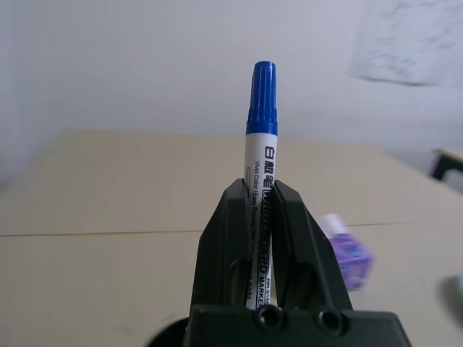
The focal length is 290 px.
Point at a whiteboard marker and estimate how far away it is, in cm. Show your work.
Position in the image: (261, 126)
Edge pixels: (245, 184), (272, 185)
Apparent span = √((272 − 245)² + (185 − 184)²) = 27 px
True span ≈ 1.1 cm
Depth = focal length × true span ÷ apparent span = 290 × 1.1 ÷ 27 = 11.8 cm
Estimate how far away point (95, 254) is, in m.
0.41
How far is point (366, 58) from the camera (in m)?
1.02
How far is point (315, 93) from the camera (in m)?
1.04
